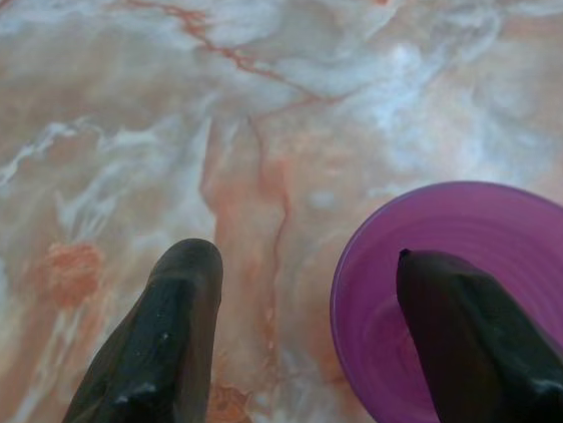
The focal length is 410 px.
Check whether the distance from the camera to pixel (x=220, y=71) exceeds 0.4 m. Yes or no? no
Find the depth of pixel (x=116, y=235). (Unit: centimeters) Roughly 22.8 cm.
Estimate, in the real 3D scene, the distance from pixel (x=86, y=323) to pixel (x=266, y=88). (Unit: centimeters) Straight line: 17.3 cm.
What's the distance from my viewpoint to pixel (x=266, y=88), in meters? That's 0.259 m.
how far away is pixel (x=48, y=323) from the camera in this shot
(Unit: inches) Around 8.3 in.
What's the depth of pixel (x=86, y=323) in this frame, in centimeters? Maybe 20.6 cm.
